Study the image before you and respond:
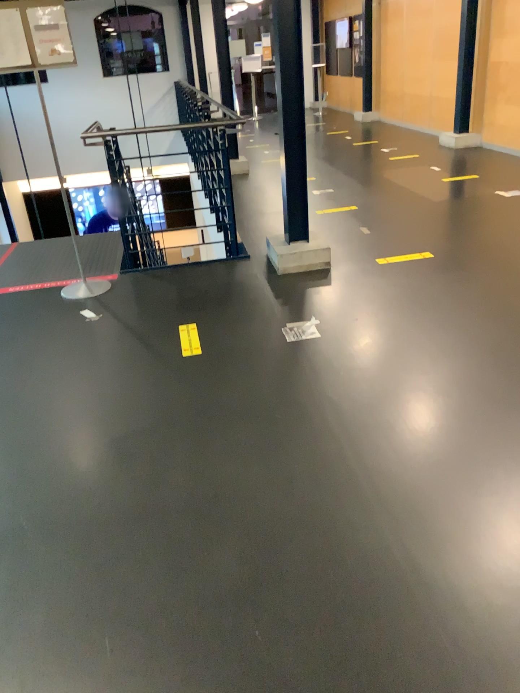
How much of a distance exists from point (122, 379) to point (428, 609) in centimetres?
179

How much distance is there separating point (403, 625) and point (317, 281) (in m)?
2.59

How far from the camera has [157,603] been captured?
1634 mm

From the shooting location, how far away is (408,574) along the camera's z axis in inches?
65.4

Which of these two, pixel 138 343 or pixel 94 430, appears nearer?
pixel 94 430

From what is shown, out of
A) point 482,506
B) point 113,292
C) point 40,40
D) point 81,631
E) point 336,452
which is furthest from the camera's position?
point 113,292

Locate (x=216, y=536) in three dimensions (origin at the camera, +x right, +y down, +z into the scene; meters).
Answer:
(-0.14, 0.64, 1.85)

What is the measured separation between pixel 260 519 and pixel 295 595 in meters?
0.32

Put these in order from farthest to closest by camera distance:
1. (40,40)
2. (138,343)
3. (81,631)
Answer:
(40,40) > (138,343) > (81,631)

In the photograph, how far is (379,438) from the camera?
2.24m

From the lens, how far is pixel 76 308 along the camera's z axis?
12.3 feet

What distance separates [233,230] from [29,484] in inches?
109

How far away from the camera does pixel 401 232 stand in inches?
184

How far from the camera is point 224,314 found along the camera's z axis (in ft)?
11.3

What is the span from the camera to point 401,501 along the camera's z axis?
6.33ft

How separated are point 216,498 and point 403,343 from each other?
1.38 metres

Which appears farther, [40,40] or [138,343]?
[40,40]

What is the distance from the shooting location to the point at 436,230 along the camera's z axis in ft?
15.1

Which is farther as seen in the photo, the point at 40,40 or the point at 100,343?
the point at 40,40

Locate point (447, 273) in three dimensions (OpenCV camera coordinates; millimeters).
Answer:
(1236, -431, 3773)

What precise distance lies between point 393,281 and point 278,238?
120 centimetres

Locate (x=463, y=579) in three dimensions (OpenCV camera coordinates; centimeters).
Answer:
(58, 68, 163)

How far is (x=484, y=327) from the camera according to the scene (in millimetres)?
3021
